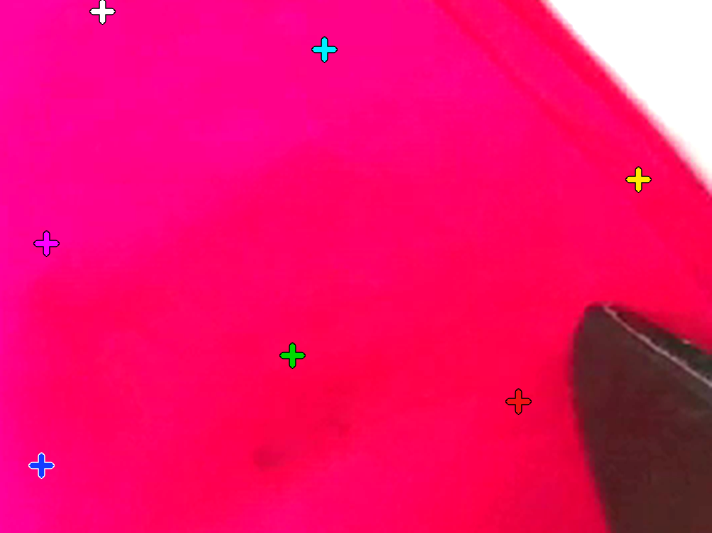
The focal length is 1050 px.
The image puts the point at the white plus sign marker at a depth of 16.6 centimeters.
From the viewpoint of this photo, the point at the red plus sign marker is 16.0 centimeters away.
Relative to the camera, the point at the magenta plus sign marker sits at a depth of 16.9 centimeters.
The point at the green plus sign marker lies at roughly 16.4 centimeters from the camera.
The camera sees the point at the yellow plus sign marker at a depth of 15.5 centimeters.
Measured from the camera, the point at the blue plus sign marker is 17.2 centimeters away.
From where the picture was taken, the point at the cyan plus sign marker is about 16.0 centimeters away.
